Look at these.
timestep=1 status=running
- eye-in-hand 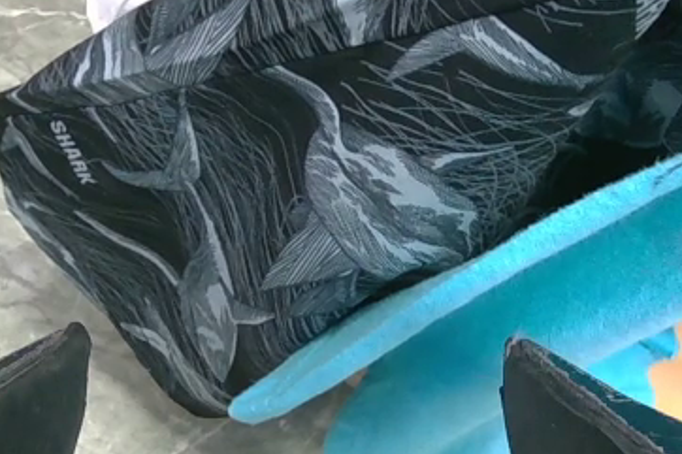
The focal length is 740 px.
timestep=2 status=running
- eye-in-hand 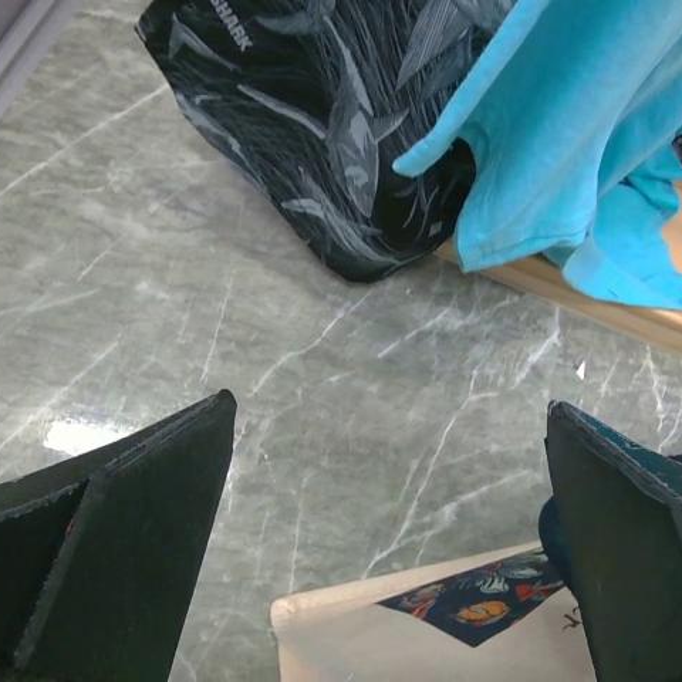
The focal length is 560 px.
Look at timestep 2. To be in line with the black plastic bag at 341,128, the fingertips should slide 1.3 in to the left.
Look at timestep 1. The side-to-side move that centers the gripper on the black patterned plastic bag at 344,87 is 0.4 in to the right.
